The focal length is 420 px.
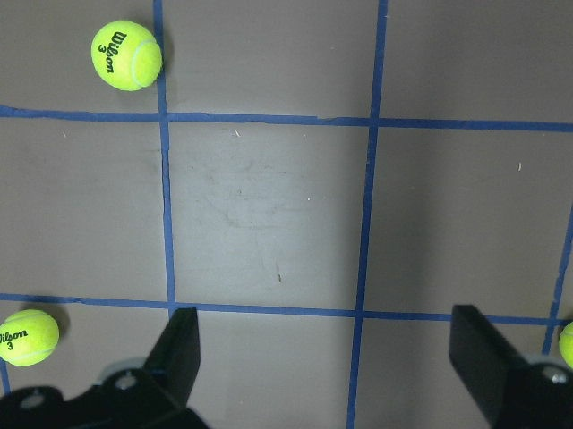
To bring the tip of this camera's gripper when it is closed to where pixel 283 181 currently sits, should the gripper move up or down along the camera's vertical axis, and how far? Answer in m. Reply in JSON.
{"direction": "up", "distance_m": 0.075}

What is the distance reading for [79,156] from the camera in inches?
19.64

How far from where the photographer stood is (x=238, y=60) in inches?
18.19

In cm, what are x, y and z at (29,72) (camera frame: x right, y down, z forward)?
(-30.2, -16.0, 47.5)

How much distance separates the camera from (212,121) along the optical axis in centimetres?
48.1

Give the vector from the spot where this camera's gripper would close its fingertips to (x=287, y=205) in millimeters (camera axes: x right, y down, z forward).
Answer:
(-19, -48, 344)

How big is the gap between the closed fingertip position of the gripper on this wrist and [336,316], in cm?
39.4

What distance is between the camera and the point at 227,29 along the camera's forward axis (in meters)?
0.454

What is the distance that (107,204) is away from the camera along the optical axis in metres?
0.513

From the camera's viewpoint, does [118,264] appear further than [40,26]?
Yes

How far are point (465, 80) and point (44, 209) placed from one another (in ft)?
1.704

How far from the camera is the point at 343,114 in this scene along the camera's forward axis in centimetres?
47.2

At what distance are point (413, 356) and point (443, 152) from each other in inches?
10.52

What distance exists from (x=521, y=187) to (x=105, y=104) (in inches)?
19.29

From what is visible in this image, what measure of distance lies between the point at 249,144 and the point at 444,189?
0.766ft

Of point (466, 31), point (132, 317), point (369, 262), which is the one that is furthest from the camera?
point (132, 317)

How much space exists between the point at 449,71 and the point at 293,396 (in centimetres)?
45.5

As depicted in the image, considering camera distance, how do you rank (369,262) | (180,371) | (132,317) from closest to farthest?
(180,371) < (369,262) < (132,317)

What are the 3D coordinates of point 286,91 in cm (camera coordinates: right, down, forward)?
(-0.8, -13.6, 46.8)

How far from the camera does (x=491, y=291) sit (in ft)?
1.705

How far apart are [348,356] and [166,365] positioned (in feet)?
1.572

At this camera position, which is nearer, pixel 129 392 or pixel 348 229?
pixel 129 392

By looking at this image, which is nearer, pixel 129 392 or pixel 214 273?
pixel 129 392

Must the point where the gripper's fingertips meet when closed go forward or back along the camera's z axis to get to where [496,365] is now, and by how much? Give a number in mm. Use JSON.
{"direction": "back", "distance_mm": 49}

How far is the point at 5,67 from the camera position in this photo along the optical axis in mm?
475

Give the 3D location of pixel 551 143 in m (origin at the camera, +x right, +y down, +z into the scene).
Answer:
(0.289, -0.078, 0.469)

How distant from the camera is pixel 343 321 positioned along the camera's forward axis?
1.771 ft
